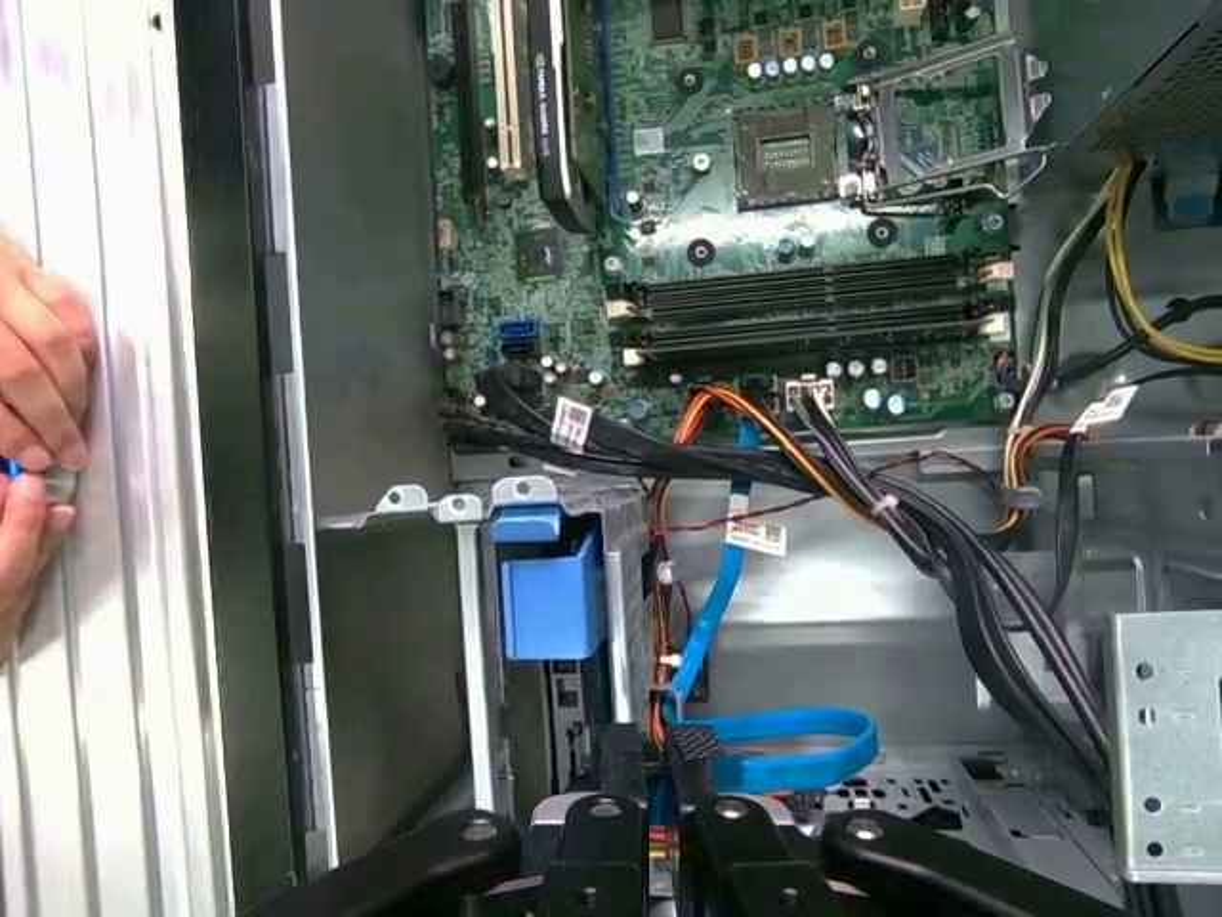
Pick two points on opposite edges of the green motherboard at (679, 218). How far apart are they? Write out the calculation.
Real size: about 24.8 cm
Edges: (438, 218), (1012, 218)
Size in pixels = 1012 - 438 = 574 px
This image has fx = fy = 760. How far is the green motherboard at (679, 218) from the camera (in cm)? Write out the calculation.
Distance from the camera = focal length * real size / size in pixels = 760 * 24.8 / 574 = 32.8 cm
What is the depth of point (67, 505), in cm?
40.7
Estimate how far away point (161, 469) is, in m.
0.403
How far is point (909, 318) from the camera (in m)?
0.307
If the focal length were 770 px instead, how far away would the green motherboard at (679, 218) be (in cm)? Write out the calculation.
Distance from the camera = focal length * real size / size in pixels = 770 * 24.8 / 574 = 33.3 cm
